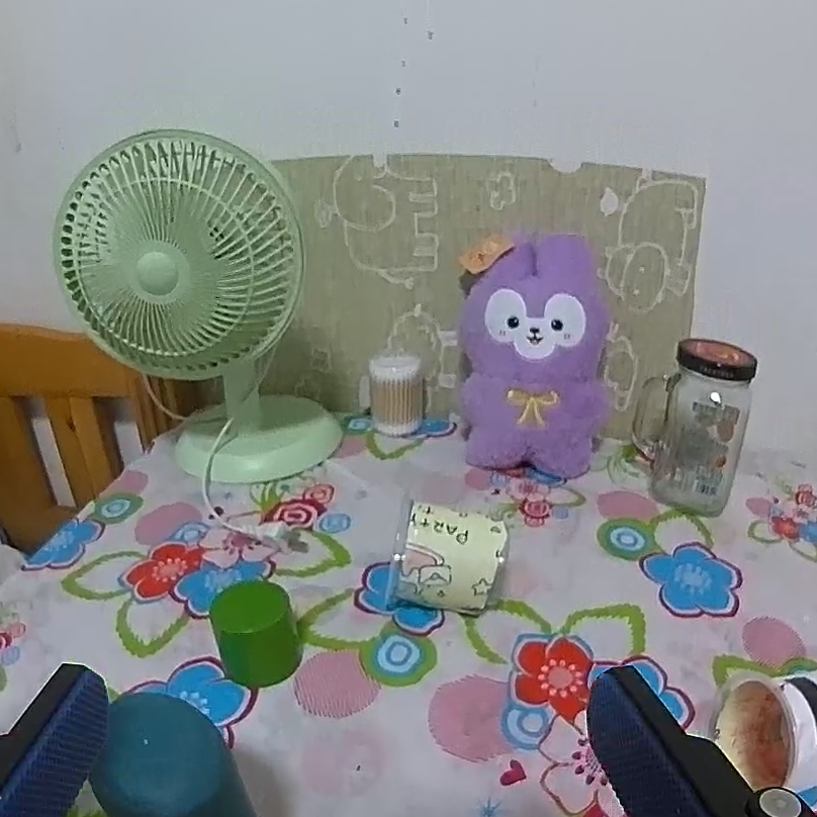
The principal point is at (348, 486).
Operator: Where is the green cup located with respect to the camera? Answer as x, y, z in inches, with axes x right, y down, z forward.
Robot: (-2.1, 2.7, 13.9)
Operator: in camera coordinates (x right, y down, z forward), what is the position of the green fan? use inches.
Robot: (-4.9, -7.2, 17.0)
